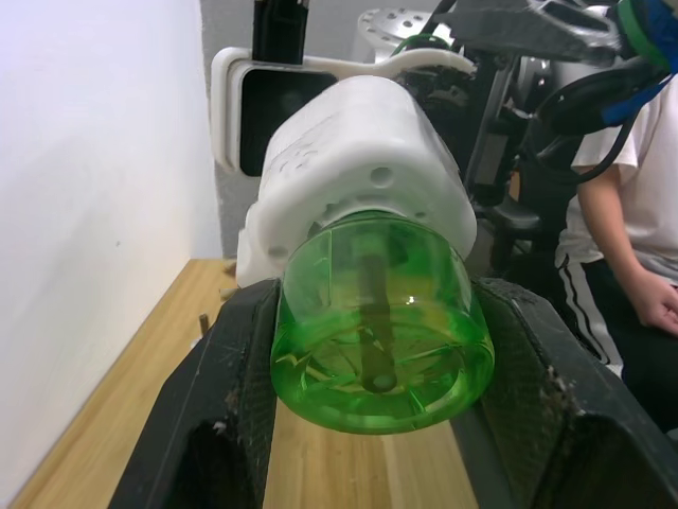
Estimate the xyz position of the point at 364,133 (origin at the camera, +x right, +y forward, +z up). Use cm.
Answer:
(0.6, 9.1, 2.6)

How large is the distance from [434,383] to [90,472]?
0.296 metres

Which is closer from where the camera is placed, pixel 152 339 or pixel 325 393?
pixel 325 393

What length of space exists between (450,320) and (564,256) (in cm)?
95.8

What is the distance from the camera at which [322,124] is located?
10.4 cm

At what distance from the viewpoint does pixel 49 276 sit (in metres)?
0.287

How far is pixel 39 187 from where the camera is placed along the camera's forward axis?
27.9 centimetres

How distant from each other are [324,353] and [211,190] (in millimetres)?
660

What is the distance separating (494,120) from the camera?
14.6cm

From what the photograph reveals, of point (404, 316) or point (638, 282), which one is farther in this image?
point (638, 282)

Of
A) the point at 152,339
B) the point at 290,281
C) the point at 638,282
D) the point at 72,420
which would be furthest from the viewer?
the point at 638,282

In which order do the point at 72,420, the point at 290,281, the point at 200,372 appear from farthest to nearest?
the point at 72,420, the point at 290,281, the point at 200,372

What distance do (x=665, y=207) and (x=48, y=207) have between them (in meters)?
1.008

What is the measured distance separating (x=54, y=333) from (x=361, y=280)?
0.301 meters

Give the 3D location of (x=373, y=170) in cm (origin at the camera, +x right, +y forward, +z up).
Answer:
(0.8, 9.2, 1.8)

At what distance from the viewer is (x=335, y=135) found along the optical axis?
0.096 m

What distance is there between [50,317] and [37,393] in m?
0.051

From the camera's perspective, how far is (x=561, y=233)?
0.912m

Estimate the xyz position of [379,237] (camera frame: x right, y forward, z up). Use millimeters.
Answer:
(8, 82, 3)

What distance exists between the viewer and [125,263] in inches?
15.61

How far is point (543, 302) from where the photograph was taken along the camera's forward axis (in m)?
0.077

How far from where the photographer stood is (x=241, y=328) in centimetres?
7.3

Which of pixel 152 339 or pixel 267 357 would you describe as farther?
pixel 152 339
